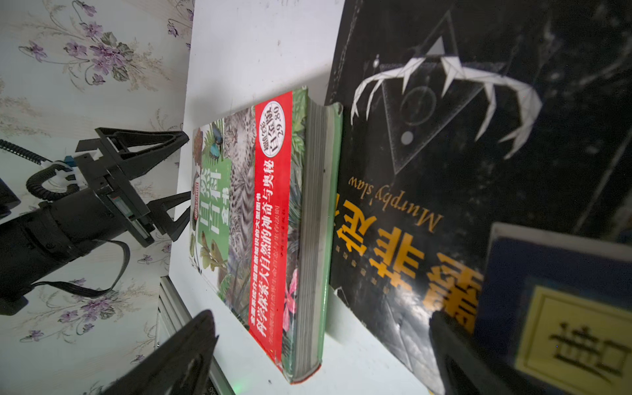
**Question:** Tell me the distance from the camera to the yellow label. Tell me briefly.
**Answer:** Depth: 6.7cm.

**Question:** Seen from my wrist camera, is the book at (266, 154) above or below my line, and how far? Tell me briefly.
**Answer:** Go 3.9cm up.

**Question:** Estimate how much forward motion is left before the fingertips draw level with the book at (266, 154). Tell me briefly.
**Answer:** 10.2cm forward.

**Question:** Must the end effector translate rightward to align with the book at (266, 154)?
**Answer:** no

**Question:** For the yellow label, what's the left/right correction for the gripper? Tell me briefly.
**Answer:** Looks like 7.7cm to the right.

